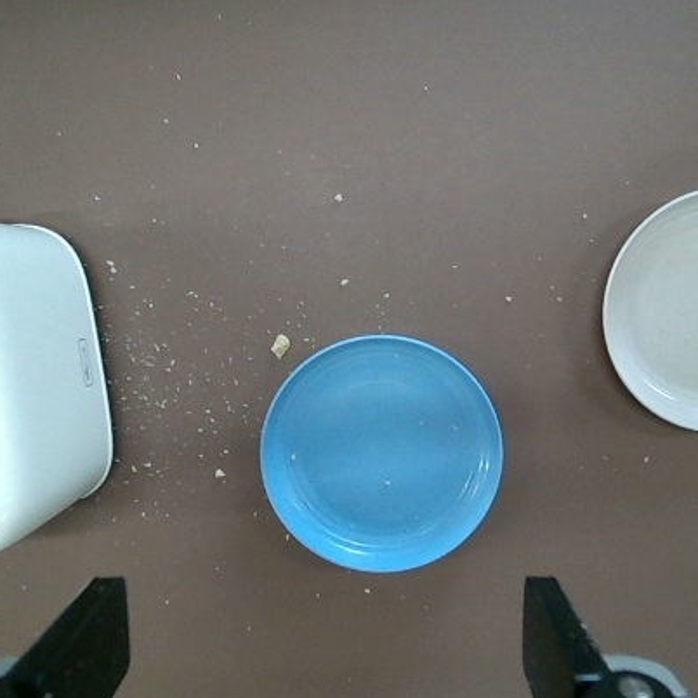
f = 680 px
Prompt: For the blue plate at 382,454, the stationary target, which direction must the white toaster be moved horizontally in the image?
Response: right

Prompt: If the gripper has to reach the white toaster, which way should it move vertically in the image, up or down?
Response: up

